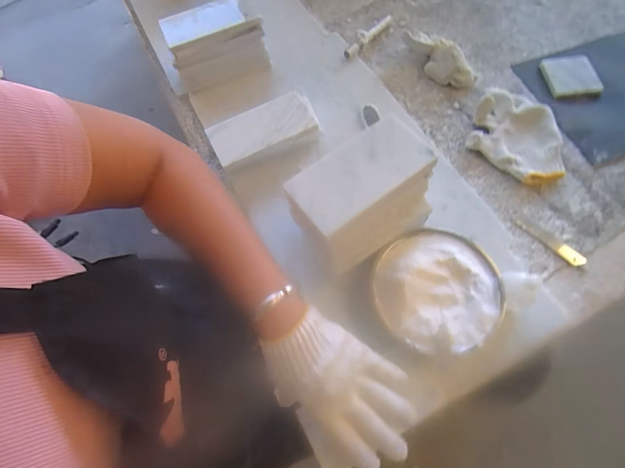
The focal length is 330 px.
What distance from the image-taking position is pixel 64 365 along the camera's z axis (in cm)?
20.7

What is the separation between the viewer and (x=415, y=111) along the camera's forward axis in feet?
1.807

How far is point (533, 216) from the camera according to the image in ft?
1.521

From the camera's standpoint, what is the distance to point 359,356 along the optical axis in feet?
1.067

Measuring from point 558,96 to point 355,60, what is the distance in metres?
0.339

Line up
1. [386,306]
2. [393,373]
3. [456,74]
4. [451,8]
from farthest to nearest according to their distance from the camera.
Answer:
[451,8]
[456,74]
[386,306]
[393,373]

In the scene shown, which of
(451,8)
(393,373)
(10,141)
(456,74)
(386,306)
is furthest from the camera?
(451,8)

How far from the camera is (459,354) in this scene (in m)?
0.362

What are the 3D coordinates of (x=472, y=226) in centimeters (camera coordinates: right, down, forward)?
(22.3, -1.0, 45.8)

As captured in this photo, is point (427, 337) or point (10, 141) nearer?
point (10, 141)

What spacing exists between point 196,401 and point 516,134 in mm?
588

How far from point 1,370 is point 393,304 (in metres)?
0.328

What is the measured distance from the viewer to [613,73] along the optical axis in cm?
53.9

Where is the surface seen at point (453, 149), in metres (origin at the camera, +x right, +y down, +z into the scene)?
(0.222, -0.132, 0.518)

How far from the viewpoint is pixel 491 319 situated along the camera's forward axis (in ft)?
1.214

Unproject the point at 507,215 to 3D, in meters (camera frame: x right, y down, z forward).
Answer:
(0.277, -0.027, 0.467)

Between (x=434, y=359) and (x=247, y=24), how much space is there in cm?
53.5

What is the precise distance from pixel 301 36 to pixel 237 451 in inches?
26.65

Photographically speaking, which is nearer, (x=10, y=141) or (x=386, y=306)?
(x=10, y=141)

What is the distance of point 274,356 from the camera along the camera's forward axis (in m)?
0.310

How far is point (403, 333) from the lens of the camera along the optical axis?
1.210 ft

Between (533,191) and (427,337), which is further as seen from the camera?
(533,191)

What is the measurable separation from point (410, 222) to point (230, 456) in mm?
364
